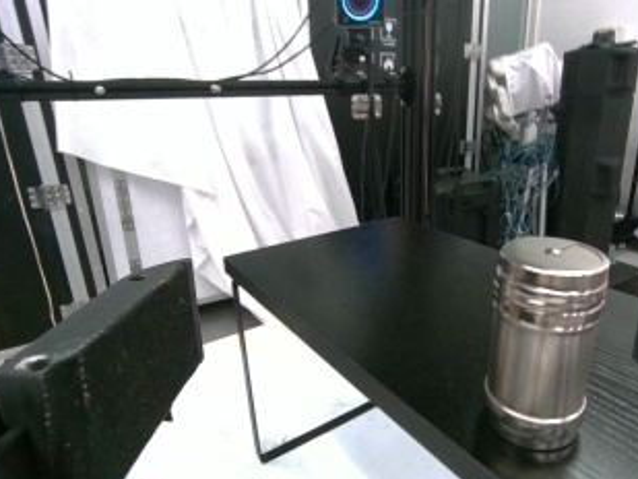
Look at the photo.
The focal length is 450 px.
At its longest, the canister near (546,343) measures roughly 0.087 meters.
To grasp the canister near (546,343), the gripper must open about 0.036 meters.
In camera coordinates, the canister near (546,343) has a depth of 0.165 meters.
